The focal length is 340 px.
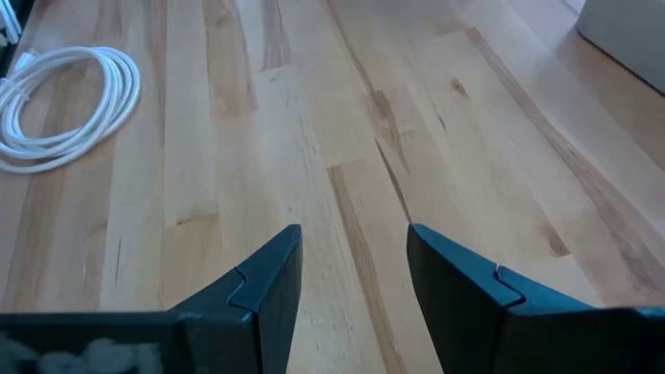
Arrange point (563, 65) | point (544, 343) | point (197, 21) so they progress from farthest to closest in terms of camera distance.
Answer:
point (197, 21), point (563, 65), point (544, 343)

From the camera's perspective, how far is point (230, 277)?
0.069m

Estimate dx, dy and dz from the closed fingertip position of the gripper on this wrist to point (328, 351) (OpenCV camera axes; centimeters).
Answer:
(-1.2, 7.8, 8.6)

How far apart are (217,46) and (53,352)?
37.2cm

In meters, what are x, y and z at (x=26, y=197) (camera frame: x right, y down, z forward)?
(-0.257, 0.010, 0.281)

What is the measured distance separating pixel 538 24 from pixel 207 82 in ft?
1.045

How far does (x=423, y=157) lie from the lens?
0.833ft

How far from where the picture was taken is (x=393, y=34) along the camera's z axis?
32.8 centimetres

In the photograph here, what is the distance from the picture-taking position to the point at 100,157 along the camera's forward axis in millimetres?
294

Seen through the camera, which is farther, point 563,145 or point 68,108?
point 68,108

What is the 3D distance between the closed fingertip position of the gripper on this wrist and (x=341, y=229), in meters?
0.124

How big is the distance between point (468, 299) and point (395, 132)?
0.691 ft

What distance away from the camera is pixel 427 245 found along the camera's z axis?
0.089m

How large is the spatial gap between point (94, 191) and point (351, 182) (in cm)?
21.3

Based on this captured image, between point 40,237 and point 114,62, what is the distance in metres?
0.191

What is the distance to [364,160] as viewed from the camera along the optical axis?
0.849 ft

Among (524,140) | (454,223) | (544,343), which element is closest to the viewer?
(544,343)

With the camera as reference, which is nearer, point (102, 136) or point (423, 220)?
point (423, 220)

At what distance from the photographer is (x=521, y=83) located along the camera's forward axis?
0.911 ft

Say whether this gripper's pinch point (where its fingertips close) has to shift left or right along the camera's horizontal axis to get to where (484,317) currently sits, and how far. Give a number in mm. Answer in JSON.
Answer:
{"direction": "right", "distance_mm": 19}

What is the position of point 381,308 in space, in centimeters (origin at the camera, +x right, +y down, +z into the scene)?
(3.1, 7.4, 20.4)

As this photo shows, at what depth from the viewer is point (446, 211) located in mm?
230

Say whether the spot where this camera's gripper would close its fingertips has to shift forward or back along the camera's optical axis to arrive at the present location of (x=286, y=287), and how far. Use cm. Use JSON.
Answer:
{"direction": "back", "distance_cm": 3.0}

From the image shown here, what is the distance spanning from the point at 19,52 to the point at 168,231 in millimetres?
347

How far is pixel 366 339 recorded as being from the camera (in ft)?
0.643

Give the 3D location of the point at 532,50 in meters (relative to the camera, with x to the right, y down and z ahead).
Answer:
(0.179, -0.120, 0.295)

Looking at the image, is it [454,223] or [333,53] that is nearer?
[454,223]
